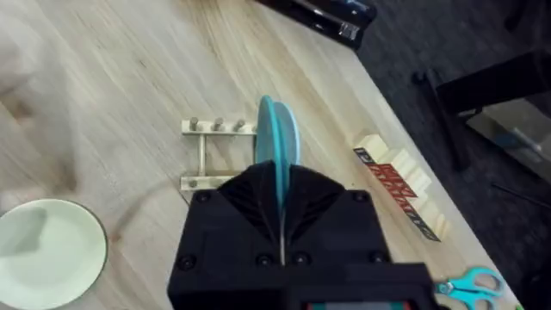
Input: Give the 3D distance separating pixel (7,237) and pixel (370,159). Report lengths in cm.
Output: roughly 42.9cm
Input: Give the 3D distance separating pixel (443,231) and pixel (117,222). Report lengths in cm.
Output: roughly 42.9cm
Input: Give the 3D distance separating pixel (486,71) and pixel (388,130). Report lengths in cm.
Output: roughly 103.2cm
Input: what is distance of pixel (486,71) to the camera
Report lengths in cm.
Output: Maybe 122.7cm.
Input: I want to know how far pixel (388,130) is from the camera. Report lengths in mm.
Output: Estimated at 473mm.
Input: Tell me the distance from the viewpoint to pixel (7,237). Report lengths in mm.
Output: Close to 326mm.
